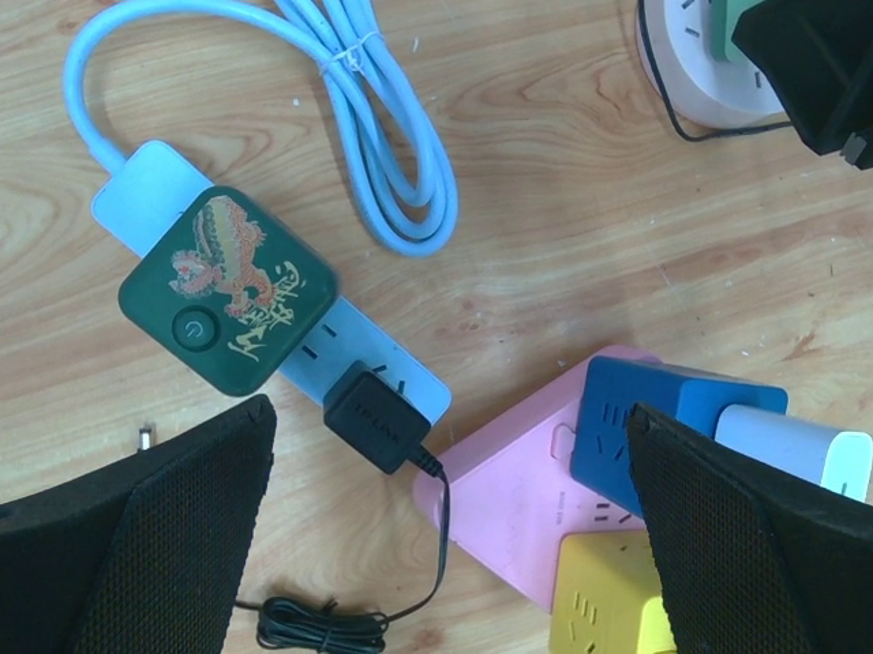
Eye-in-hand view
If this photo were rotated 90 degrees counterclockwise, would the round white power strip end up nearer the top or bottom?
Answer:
top
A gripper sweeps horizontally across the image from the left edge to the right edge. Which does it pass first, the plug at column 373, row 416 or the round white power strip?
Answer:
the plug
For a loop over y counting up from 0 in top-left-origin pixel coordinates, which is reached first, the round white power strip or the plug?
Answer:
the round white power strip
